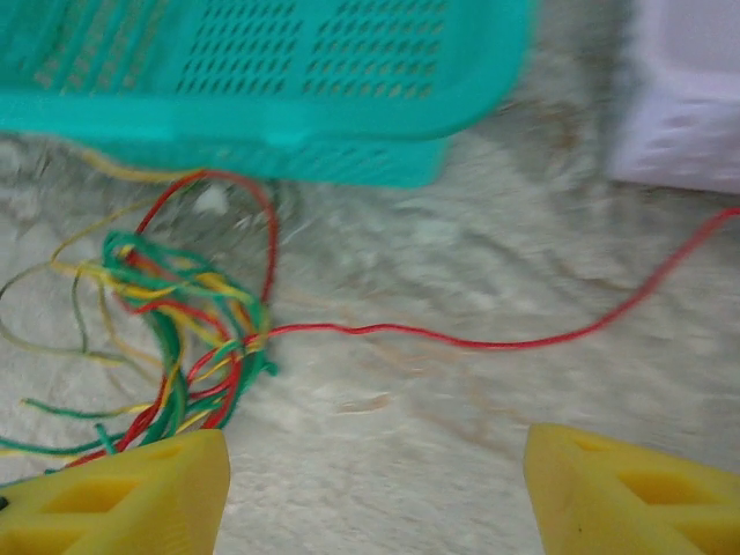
range to the teal basket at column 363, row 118 (mm)	133
end effector aim correction toward the teal basket (mm; count right and down as positive)	[-3, -58]
